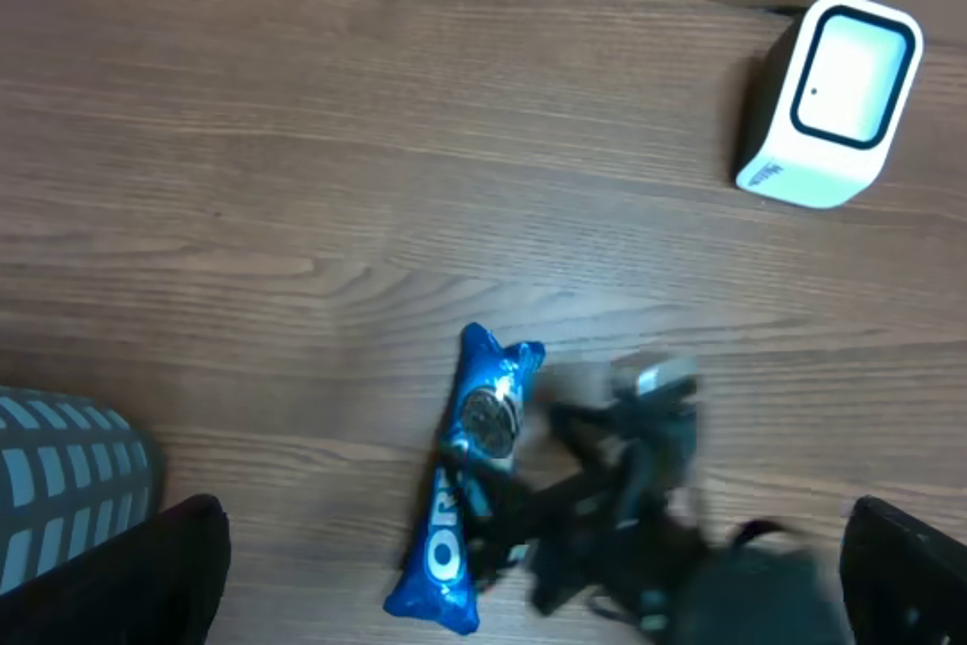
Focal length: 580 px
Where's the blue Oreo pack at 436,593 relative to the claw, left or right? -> left
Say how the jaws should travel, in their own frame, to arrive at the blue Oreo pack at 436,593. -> left 56mm, down 235mm, forward 178mm
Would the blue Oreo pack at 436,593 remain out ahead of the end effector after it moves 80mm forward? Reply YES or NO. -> YES
